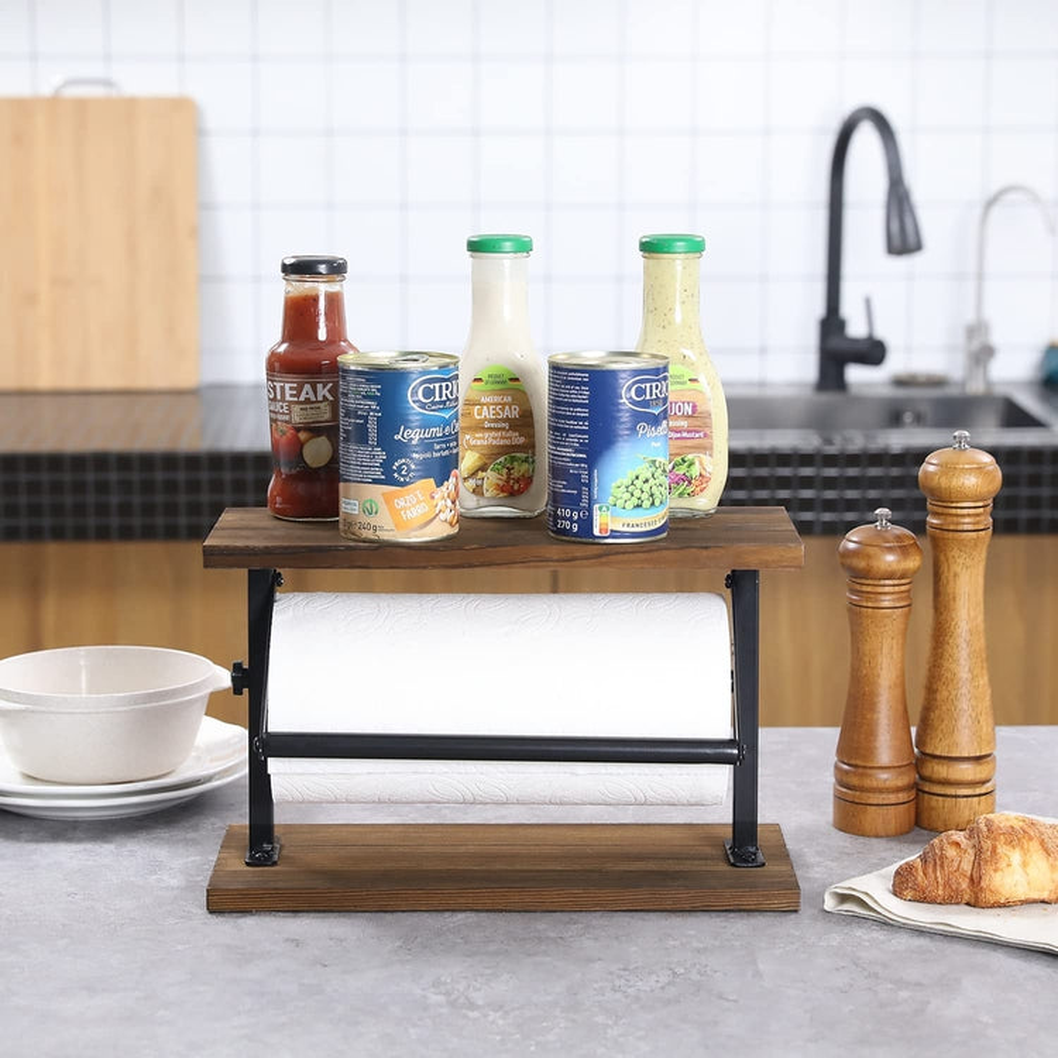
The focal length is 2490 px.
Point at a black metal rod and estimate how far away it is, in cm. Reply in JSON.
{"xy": [500, 748], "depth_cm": 148.3}
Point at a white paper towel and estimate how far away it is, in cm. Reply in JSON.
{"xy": [501, 690], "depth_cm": 149.7}
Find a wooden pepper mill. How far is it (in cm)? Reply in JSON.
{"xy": [958, 642], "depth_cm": 157.4}
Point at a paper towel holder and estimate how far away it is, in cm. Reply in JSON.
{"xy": [512, 546], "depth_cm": 147.5}
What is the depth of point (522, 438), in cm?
153.1
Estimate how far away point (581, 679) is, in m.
1.496
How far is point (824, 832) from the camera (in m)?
1.590
